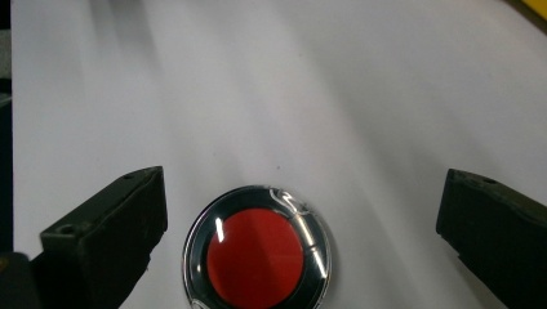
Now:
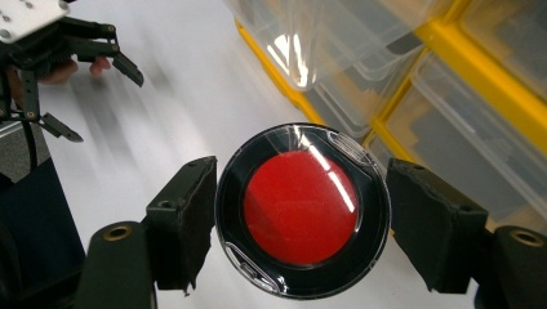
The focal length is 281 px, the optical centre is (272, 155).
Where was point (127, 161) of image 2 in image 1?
[144, 60]
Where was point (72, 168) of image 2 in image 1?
[44, 66]
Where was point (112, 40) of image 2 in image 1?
out of view
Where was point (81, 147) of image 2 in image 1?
[70, 35]
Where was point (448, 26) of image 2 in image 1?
out of view
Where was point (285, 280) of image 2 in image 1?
out of view
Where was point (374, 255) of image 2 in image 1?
on the gripper
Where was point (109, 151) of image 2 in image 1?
[115, 45]
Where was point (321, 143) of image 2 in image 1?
moved
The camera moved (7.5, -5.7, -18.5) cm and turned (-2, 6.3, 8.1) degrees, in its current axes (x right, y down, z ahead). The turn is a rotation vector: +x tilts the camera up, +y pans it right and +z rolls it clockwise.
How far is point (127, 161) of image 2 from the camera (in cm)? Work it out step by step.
Match in image 1: (144, 60)
Lens distortion: small
Without the rotation = (144, 60) rotated by (2, -6.3, -8.1) degrees = (89, 65)
Shift in y = 65 - 161 = -96 px
Pixels from centre = 65 - 155 = -90 px
Depth = (focal length × move down - pixels from centre × move ahead) / shift = (281 × (-5.7) - (-90) × (-18.5)) / (-96) = (-1601.7 - 1665) / (-96) = -3266.7 / (-96) = 34.0 cm
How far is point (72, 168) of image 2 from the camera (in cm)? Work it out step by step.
Match in image 1: (44, 66)
Lens distortion: small
Without the rotation = (44, 66) rotated by (2, -6.3, -8.1) degrees = (-28, 84)
Shift in x = -28 - 72 = -100 px
Pixels from centre = -28 - 272 = -300 px
Depth = (focal length × move right - pixels from centre × move ahead) / shift = (281 × 7.5 - (-300) × (-18.5)) / (-100) = (2107.5 - 5550) / (-100) = -3442.5 / (-100) = 34.4 cm
